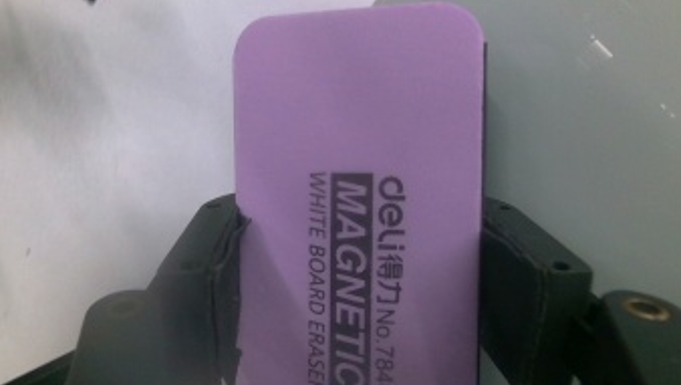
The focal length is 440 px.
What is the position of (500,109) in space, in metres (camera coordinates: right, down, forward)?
(0.034, -0.018, 0.095)

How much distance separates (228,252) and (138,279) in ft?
0.42

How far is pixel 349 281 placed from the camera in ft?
0.26

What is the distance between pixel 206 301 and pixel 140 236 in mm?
140

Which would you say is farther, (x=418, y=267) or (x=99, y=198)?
(x=99, y=198)

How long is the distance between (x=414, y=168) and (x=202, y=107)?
0.18 metres

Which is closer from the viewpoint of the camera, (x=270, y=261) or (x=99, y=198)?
(x=270, y=261)

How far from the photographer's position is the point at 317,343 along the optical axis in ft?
0.26

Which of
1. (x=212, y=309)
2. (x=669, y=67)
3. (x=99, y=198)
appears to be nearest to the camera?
(x=212, y=309)

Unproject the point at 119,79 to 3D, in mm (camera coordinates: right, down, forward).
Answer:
(-118, -60, 227)

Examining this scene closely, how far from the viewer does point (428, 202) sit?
7.7 centimetres

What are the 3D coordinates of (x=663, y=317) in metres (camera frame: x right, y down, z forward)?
(0.045, 0.018, 0.064)

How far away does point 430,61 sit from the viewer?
77 millimetres

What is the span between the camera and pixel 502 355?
76 mm

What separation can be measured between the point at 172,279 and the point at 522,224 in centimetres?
6.0

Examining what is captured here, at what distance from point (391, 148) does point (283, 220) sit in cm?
2.4

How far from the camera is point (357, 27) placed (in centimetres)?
7.8

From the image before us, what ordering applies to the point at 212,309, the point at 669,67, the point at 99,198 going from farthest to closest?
the point at 99,198 → the point at 669,67 → the point at 212,309

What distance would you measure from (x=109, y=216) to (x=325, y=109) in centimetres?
15.0

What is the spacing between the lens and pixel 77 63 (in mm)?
224

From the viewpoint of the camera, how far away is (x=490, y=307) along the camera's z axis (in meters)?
0.08

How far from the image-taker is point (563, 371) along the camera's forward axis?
71 mm
